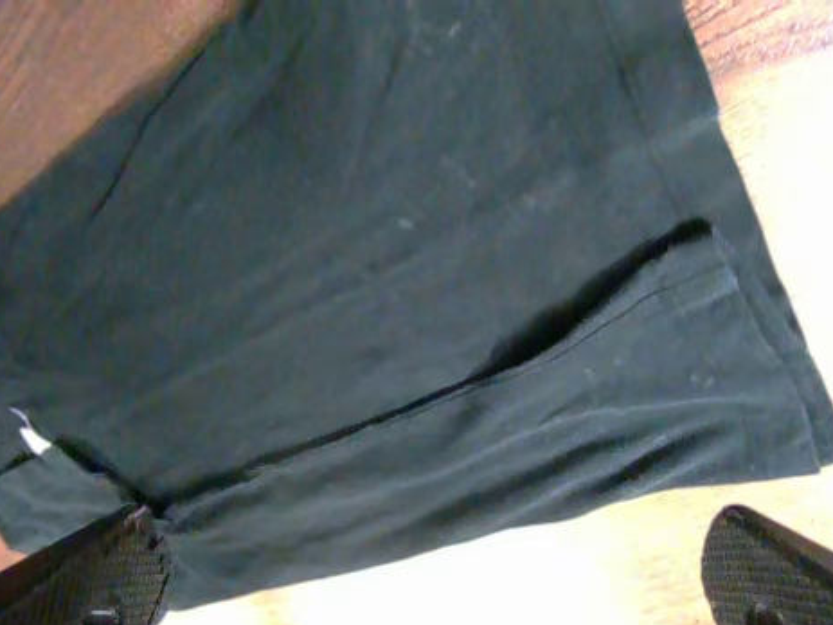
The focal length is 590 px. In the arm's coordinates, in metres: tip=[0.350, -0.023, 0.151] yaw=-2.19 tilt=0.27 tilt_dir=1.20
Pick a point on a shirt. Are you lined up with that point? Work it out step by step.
Shirt: pixel (402, 271)
Going straight down, the gripper lands at: (538, 228)
Error right in the image ≈ -0.057 m
Error up in the image ≈ -0.026 m
Image right, in the arm's axes = (cos(yaw), sin(yaw)) = (cos(-2.19), sin(-2.19)) = (-0.580, -0.814)
Image up, in the arm's axes = (-sin(yaw), cos(yaw)) = (0.814, -0.580)
Move = error right × image right + error up × image up = -0.057 × (-0.580, -0.814) + (-0.026) × (0.814, -0.580) = (0.012, 0.061) m
New position = tip + move = (0.350, -0.023) + (0.012, 0.061) = (0.362, 0.038) m
Distance to move = √(0.012² + 0.061²) = 0.062 m
Lined up (within 0.02 m)? 0.062 ≥ 0.02, so no
